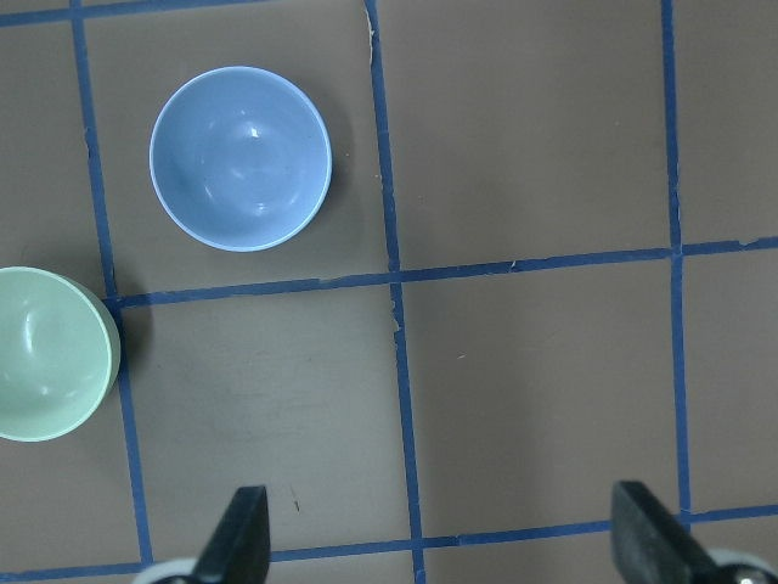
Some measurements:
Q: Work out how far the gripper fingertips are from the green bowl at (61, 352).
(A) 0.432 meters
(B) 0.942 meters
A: A
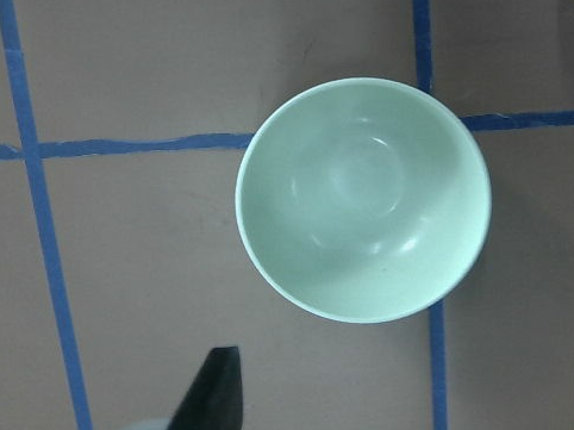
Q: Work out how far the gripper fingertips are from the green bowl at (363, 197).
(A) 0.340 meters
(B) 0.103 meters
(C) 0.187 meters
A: C
